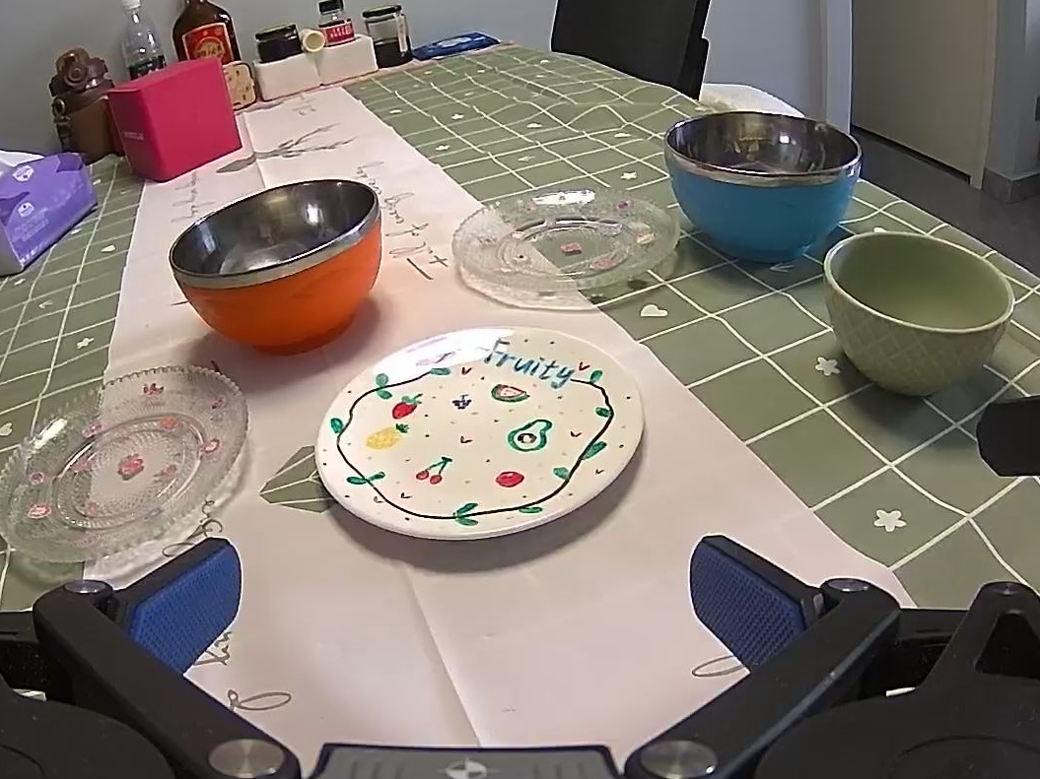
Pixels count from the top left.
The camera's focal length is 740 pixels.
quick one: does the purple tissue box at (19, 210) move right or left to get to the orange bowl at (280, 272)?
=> Right.
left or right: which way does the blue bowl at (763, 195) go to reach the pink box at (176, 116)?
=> Left.
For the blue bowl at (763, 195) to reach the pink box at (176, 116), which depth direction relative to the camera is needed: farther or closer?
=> Farther.
